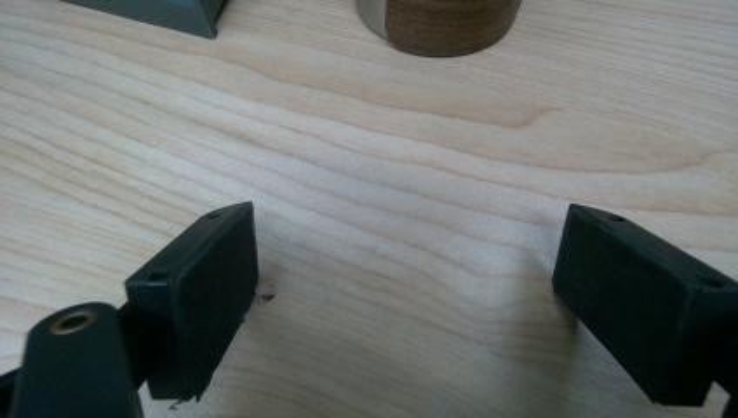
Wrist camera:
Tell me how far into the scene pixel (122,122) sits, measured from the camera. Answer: about 0.129 meters
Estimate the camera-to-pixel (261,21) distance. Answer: about 0.152 meters
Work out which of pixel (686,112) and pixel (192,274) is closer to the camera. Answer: pixel (192,274)
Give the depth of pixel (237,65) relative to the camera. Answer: about 0.141 meters
